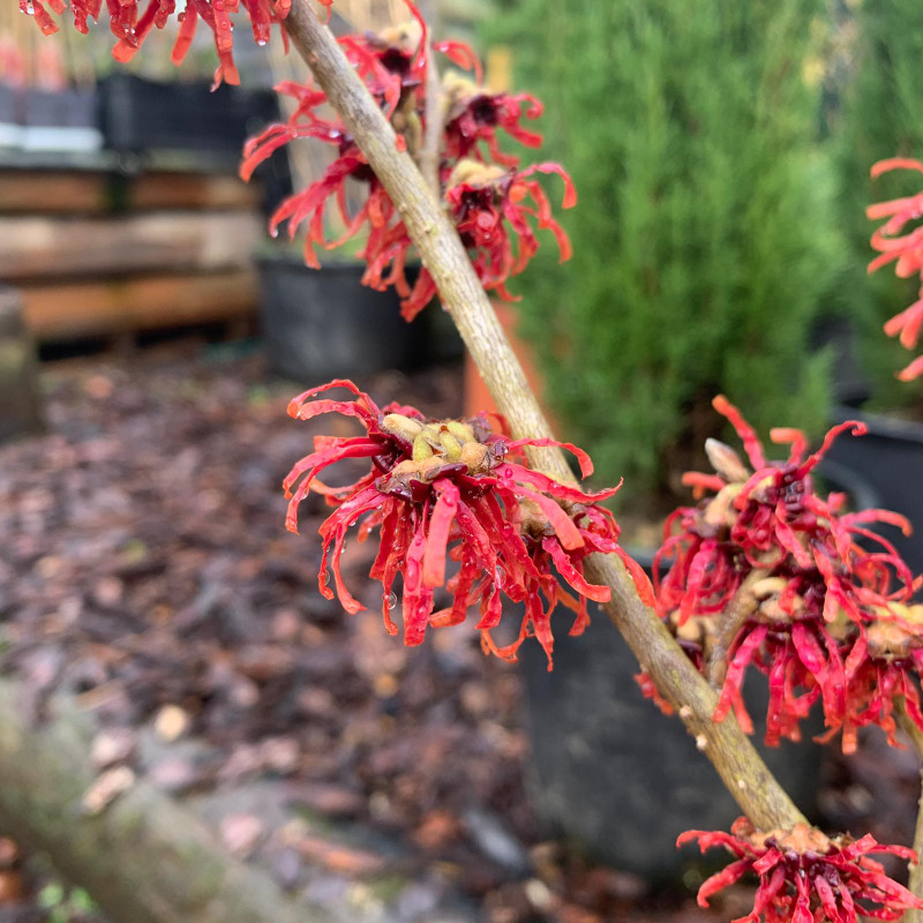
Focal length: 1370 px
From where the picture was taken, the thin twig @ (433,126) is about 238 millimetres away.
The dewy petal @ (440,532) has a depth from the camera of 187 millimetres.
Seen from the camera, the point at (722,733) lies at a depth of 215 millimetres.
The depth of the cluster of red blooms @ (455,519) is 203 millimetres.
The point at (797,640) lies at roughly 222 millimetres from the camera.
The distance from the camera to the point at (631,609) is 213 millimetres.
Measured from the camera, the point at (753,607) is 225 millimetres away.
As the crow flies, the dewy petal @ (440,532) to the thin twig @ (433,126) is 85 millimetres.
